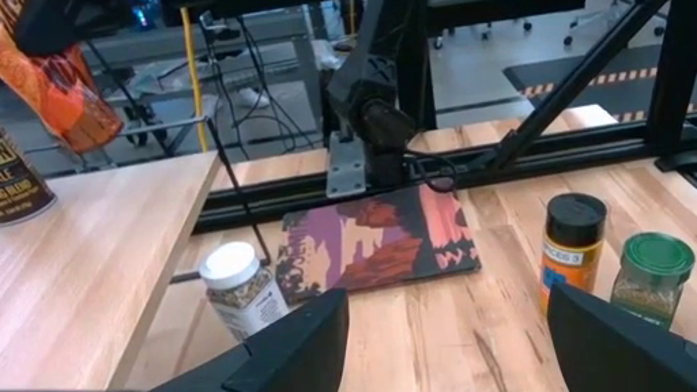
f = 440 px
In the photo, the green-lidded jar near (658, 260) is found to the right of the gripper.
To point right at the orange pouch near (49, 80), I need to shift 21.7cm left and 5.0cm up.
Relative to the gripper, the black lid near (576, 210) is on the right.
